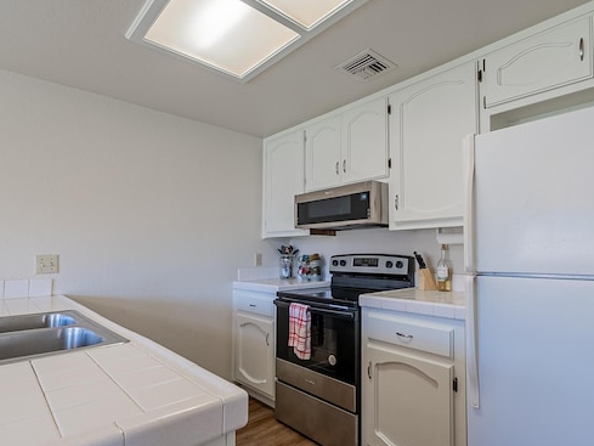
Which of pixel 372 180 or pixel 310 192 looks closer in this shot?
pixel 372 180

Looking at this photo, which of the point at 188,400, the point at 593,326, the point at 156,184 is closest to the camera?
the point at 188,400

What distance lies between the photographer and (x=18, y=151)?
6.64ft

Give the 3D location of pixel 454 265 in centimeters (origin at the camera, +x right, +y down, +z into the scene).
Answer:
(94, 25, 200)

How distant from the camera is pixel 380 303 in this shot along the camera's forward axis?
1724 millimetres

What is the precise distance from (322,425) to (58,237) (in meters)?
1.88

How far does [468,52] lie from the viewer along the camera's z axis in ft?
5.56

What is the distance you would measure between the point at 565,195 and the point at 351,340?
3.89ft

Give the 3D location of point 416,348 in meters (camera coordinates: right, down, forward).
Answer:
(0.56, 0.59, 1.58)

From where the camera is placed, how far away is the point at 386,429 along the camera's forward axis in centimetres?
168

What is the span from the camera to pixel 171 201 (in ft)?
8.34

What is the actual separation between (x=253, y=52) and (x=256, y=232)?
1.54 metres

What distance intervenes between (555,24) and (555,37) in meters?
0.05

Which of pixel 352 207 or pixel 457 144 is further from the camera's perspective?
pixel 352 207

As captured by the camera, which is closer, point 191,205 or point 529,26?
point 529,26

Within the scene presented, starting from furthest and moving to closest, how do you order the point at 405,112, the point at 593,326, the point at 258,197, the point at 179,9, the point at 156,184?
the point at 258,197 > the point at 156,184 > the point at 405,112 > the point at 179,9 > the point at 593,326

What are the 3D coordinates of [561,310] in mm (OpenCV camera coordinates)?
(826, 273, 1027)

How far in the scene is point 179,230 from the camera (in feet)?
8.41

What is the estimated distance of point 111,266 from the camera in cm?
227

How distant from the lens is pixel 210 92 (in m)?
2.19

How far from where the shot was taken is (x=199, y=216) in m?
2.67

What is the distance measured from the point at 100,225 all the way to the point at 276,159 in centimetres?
137

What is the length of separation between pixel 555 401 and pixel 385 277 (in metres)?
1.31
